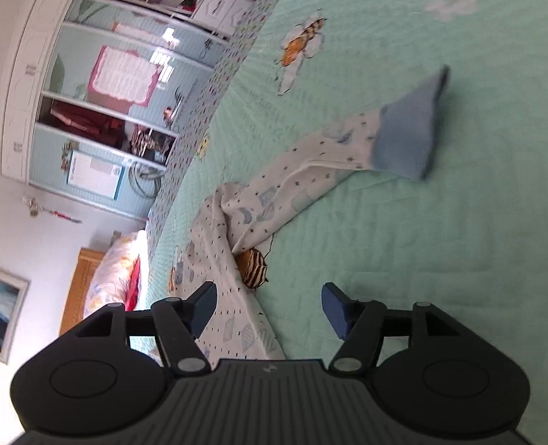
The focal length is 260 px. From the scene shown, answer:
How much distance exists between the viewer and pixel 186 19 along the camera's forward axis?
1.64 m

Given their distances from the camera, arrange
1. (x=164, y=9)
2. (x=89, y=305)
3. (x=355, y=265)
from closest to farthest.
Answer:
(x=355, y=265)
(x=89, y=305)
(x=164, y=9)

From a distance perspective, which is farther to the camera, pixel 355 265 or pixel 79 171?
pixel 79 171

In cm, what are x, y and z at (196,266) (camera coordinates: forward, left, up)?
(42.4, 12.8, -7.3)

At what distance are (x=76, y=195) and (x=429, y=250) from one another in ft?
10.34

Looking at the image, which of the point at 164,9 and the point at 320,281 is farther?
the point at 164,9

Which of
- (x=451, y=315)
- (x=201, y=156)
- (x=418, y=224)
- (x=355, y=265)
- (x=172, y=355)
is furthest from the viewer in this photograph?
(x=201, y=156)

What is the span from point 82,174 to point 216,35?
189.9 cm

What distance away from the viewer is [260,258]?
0.881 feet

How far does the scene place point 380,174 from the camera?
162 millimetres

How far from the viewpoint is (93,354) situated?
0.05 meters

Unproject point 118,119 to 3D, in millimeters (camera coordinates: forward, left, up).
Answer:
(2170, 1543, 1029)

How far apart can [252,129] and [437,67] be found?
31.6cm

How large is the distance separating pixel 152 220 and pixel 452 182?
164.9 centimetres

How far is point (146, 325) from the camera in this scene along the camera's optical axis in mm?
84

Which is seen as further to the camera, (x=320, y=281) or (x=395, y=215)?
(x=320, y=281)

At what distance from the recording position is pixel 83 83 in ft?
5.49

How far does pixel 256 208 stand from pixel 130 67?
232.9 centimetres

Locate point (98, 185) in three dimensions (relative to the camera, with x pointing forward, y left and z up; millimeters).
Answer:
(2342, 1853, 391)

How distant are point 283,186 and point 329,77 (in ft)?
0.43

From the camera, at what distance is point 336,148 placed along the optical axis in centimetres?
19.2

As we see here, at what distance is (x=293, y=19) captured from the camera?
0.40 metres

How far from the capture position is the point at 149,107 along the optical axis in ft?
6.69
